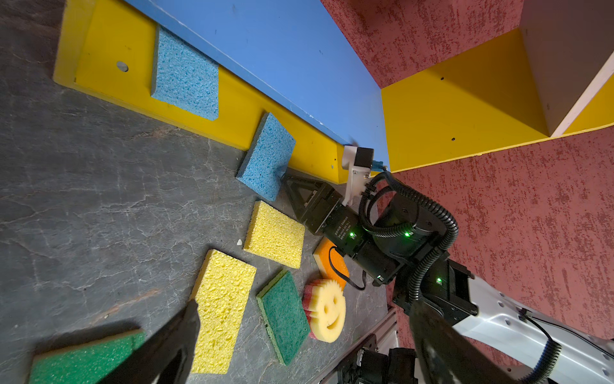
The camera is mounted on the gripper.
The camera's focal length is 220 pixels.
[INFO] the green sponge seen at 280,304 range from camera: 0.34 m
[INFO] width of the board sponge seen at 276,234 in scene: 0.08 m
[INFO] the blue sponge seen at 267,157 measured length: 0.13 m
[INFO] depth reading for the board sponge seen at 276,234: 0.36 m
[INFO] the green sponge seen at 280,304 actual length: 0.12 m
